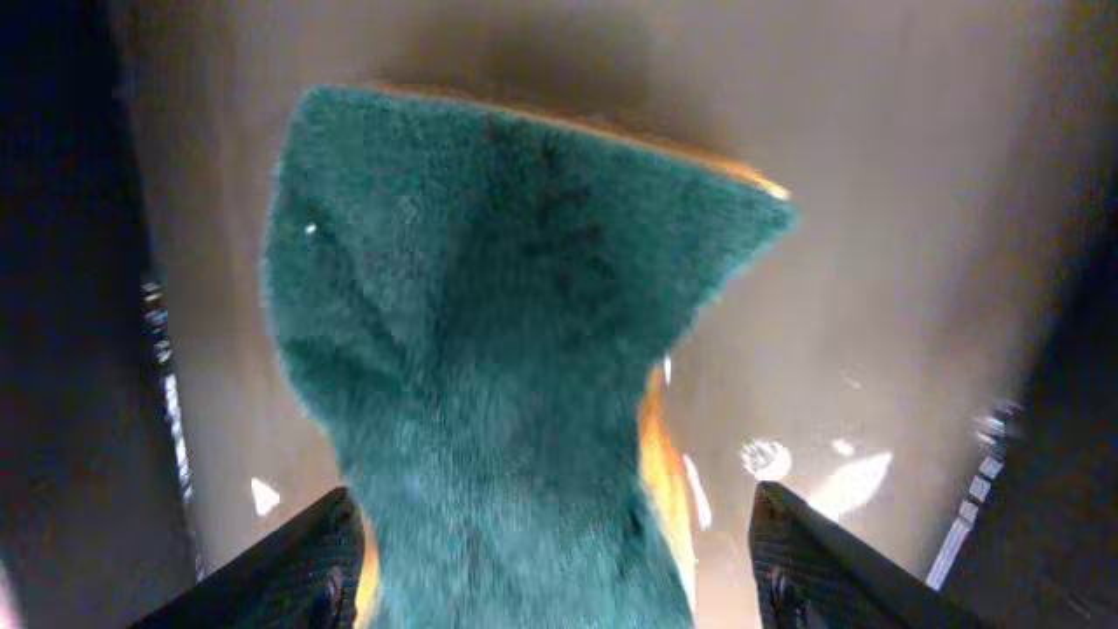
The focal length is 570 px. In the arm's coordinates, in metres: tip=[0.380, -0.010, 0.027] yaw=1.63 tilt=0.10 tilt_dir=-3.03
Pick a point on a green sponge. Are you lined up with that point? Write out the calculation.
Green sponge: at (489, 315)
Going straight down, the gripper lands at: (554, 516)
Gap right in the picture: about -0.010 m
Gap up in the picture: about 0.037 m
Picture right, in the arm's axes = (cos(yaw), sin(yaw)) = (cos(1.63), sin(1.63)) = (-0.059, 0.998)
Picture up, in the arm's axes = (-sin(yaw), cos(yaw)) = (-0.998, -0.059)
Move = gap right * picture right + gap up * picture up = -0.010 * (-0.059, 0.998) + 0.037 * (-0.998, -0.059) = (-0.036, -0.012) m
Goal = tip + move = (0.380, -0.010) + (-0.036, -0.012) = (0.344, -0.022) m
Distance to move = sqrt((-0.036)^2 + (-0.012)^2) = 0.038 m
Lined up (within 0.02 m)? 0.038 >= 0.02, so no
